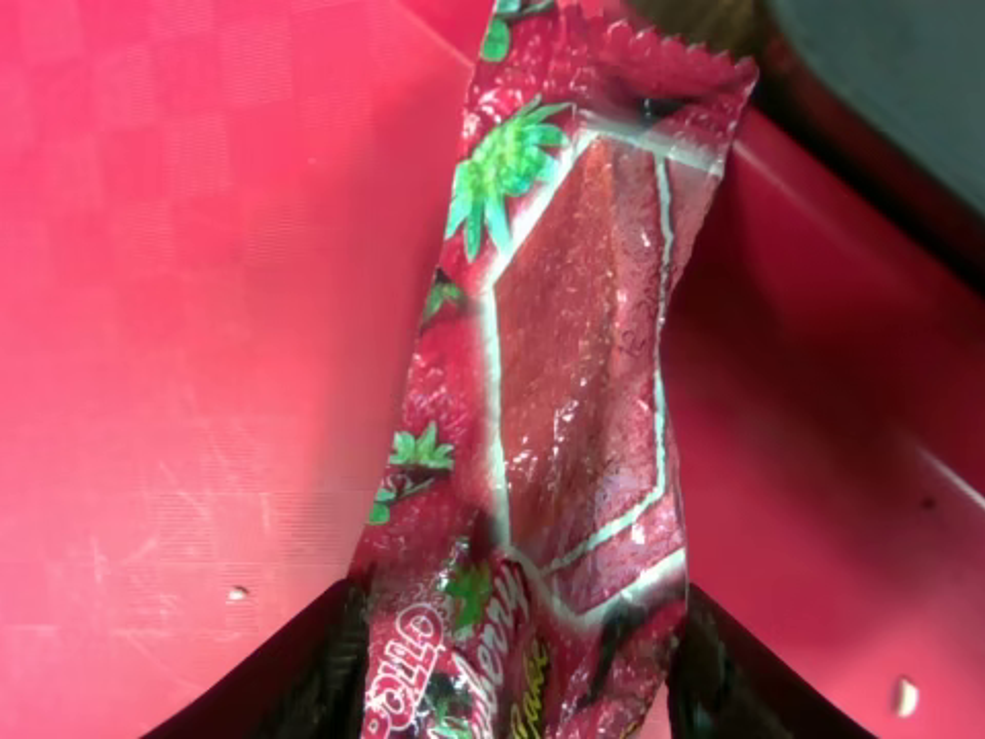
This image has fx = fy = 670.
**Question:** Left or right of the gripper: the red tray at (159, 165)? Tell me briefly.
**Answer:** Pretty sure it's left.

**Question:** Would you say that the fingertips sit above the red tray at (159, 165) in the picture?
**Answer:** No.

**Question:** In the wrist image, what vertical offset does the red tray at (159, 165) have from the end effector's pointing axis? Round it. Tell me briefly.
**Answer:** Approximately 6 cm up.

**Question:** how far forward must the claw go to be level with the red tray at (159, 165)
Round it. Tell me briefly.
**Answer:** Roughly 4 cm ahead of the tips.

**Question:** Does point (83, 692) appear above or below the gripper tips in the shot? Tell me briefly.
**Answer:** Point (83, 692) appears below the gripper tips in the shot.

